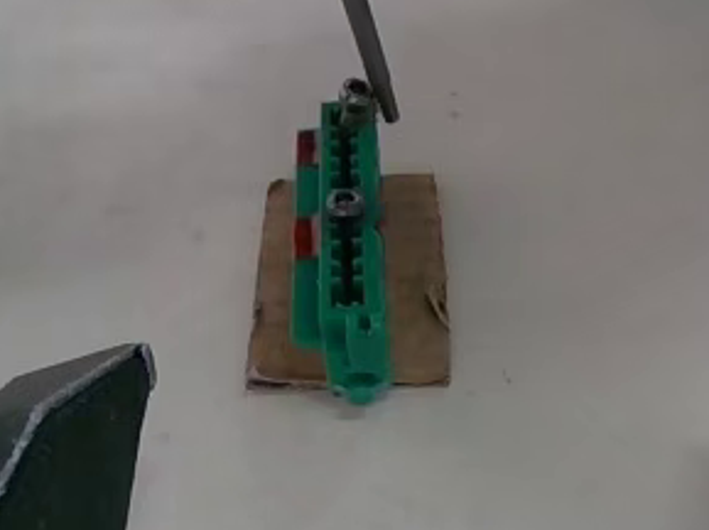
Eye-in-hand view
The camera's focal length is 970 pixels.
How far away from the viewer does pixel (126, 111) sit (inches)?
~7.0 inches.
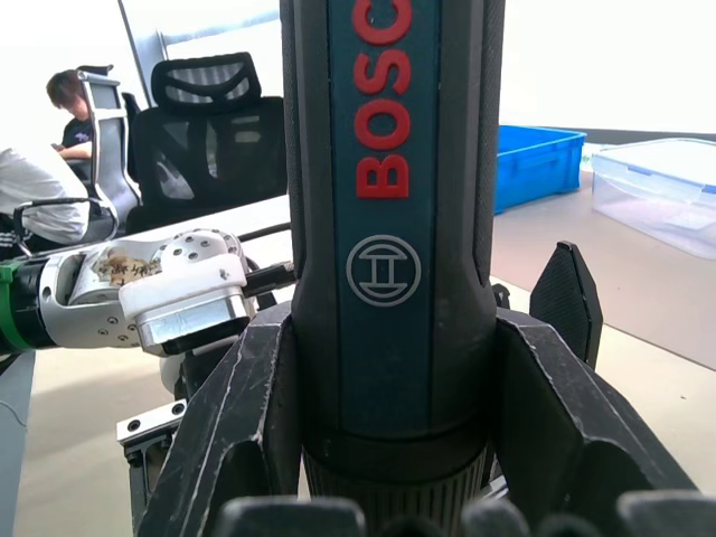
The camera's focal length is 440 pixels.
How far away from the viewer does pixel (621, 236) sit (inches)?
~17.9 inches.
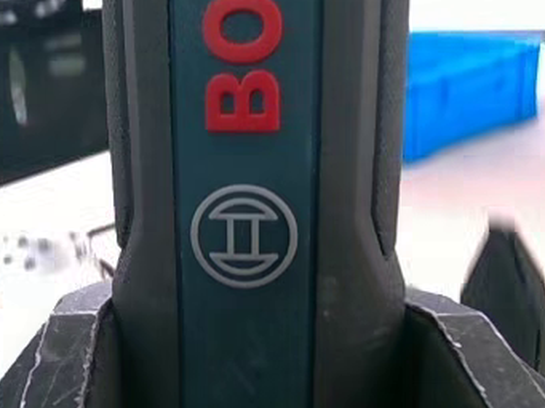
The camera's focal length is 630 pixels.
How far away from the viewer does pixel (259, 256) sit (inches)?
~2.6 inches.
